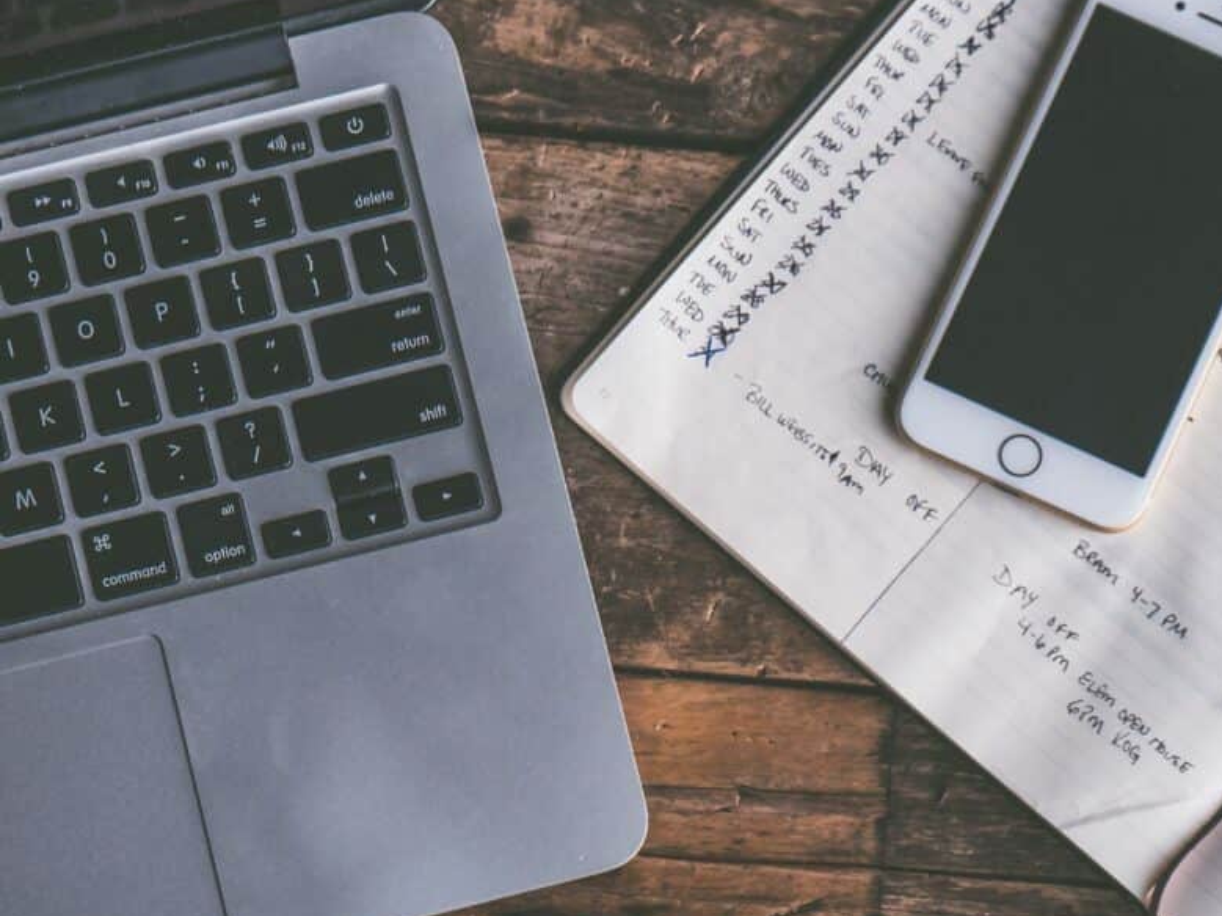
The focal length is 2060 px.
> Please, the length of the keyboard key @ [377, 413], in m?
0.039 m
